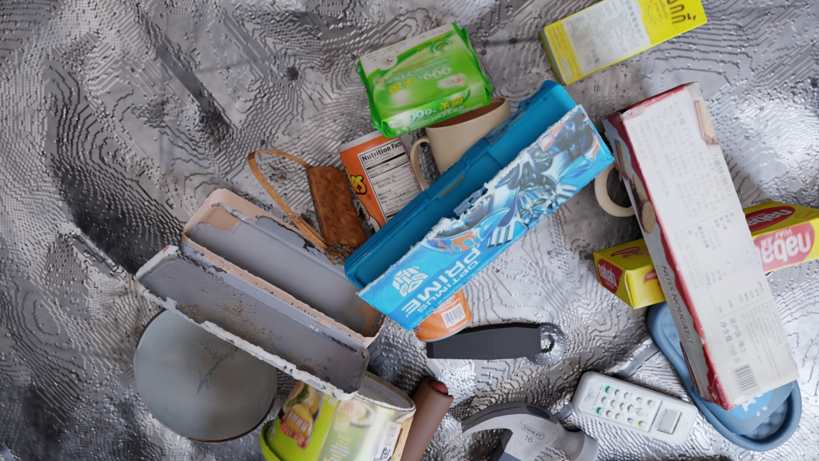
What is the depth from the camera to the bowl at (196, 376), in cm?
61.0
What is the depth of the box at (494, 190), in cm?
50.8
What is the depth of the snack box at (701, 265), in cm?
51.1
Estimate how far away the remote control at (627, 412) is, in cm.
64.3
